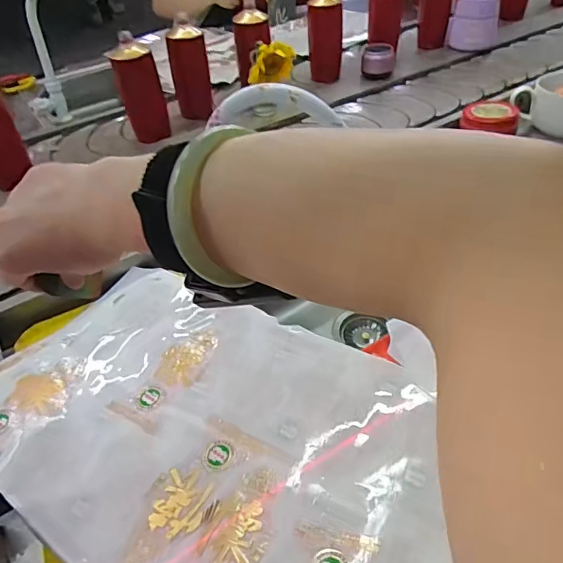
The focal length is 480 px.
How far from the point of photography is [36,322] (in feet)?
2.198

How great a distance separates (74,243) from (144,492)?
286 mm

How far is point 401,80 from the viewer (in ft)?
3.826

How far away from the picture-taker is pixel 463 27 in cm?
125.0

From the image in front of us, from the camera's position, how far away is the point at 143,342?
60.9 cm

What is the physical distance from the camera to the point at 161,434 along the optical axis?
0.522m

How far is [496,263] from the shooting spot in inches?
5.10

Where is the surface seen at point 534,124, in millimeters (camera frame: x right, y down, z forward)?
(531, -329, 1002)

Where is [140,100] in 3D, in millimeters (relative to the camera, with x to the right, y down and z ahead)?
(-286, -367, 966)

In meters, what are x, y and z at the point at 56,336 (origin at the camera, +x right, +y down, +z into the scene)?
(-0.308, 0.075, 0.652)

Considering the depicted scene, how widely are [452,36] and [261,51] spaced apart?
2.136 feet

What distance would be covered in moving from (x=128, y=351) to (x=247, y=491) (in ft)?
0.796

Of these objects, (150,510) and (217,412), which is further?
(217,412)

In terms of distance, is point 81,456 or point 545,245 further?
point 81,456

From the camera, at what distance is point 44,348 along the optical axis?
62.6cm

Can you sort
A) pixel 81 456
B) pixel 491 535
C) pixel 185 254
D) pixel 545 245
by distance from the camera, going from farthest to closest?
1. pixel 81 456
2. pixel 185 254
3. pixel 545 245
4. pixel 491 535

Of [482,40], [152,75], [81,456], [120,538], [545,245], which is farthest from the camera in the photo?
[482,40]

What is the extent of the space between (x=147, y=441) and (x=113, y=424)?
48mm

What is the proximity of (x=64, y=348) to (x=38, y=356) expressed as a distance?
0.104 ft

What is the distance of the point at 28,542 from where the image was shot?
1.490 feet

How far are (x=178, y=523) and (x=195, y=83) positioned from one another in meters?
0.898

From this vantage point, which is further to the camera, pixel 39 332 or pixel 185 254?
pixel 39 332

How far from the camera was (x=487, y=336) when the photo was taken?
0.410 feet
